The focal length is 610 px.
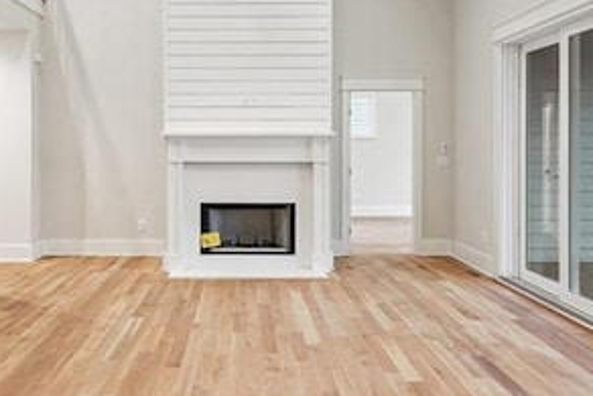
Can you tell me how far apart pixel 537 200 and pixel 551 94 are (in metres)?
0.94

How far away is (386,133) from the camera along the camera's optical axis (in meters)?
10.5

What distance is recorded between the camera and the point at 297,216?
596cm

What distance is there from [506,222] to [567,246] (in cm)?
101

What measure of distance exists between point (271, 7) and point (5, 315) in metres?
3.61

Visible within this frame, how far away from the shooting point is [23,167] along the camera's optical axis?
20.4 ft

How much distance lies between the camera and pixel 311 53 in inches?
231

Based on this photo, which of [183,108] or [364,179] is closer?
[183,108]

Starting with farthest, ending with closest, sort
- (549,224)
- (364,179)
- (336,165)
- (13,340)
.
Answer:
1. (364,179)
2. (336,165)
3. (549,224)
4. (13,340)

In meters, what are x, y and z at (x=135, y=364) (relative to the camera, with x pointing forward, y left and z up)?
(3.38, 0.90, -0.90)

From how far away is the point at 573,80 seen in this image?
4.61 m

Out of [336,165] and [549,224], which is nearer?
[549,224]

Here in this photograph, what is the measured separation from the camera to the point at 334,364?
11.4 feet

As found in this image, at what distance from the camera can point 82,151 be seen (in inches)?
258

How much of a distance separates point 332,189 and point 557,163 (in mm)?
2455

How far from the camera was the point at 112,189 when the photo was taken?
6.62m

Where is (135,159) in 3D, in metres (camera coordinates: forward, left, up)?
(6.61, 1.81, 0.44)

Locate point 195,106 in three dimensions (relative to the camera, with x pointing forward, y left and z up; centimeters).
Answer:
(582, 100, 91)

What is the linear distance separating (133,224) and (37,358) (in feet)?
10.9

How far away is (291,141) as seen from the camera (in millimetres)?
5841

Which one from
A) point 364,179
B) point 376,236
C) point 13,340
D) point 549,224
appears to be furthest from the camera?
point 364,179

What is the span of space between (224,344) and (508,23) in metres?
3.67

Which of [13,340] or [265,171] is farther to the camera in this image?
[265,171]
